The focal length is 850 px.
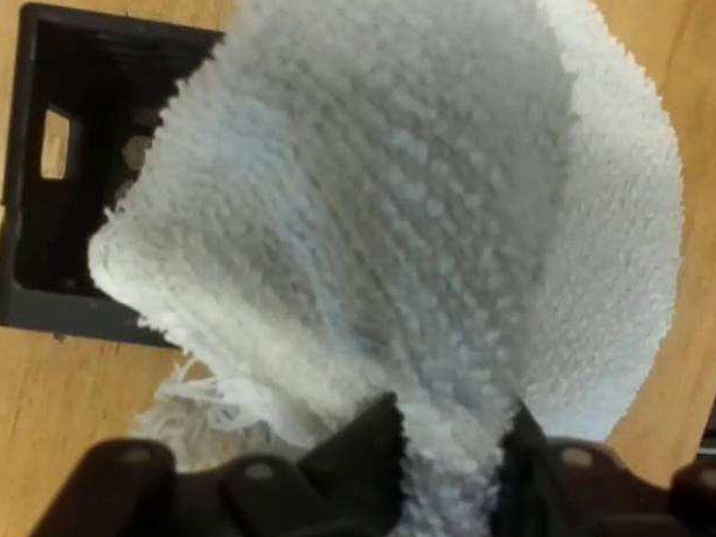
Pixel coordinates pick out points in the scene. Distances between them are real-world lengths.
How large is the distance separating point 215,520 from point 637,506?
5.7cm

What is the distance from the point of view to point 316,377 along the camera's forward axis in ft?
0.520

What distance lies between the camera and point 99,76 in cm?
26.3

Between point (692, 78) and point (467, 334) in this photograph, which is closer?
point (467, 334)

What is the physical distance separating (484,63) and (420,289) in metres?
0.042

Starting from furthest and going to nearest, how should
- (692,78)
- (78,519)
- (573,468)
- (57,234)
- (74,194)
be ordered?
(692,78), (74,194), (57,234), (573,468), (78,519)

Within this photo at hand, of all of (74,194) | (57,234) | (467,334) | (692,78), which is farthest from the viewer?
(692,78)

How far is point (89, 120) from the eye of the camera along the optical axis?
295 millimetres

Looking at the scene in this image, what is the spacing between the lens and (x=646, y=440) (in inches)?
15.10

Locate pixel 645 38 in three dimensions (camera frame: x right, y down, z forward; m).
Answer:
(0.117, -0.094, 0.365)

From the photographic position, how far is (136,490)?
109 mm

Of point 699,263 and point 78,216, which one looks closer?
point 78,216

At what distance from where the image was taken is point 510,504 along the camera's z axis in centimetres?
14.7

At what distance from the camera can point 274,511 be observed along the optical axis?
0.110 meters

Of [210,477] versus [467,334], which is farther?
[467,334]

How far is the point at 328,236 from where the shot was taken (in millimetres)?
157

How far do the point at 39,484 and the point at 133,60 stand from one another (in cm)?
19.1

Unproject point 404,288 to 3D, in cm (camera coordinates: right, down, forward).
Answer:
(0.8, 0.4, 15.1)

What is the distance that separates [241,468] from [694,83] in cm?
31.5

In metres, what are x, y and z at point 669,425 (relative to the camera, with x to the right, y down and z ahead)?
(0.137, 0.070, 0.385)

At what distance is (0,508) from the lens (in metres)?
0.337

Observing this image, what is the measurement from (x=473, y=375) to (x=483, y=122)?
0.147ft

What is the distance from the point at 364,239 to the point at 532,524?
0.185 ft
